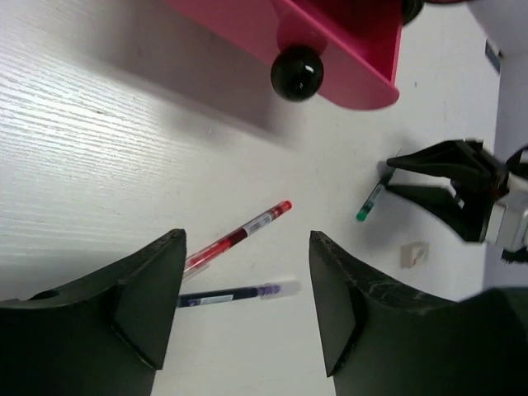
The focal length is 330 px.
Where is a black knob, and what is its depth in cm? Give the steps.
Location: (298, 70)
Opposite edges: (297, 46), (297, 101)
Size in pixels = 101 − 46 = 55 px
Real size ≈ 2.9 cm
Depth = focal length × real size ÷ size in pixels = 330 × 2.9 ÷ 55 = 17.4 cm
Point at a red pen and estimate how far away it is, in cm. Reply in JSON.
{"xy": [196, 263], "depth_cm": 25.3}
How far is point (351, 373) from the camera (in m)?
0.079
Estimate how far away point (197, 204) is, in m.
0.253
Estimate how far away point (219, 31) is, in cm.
18.0
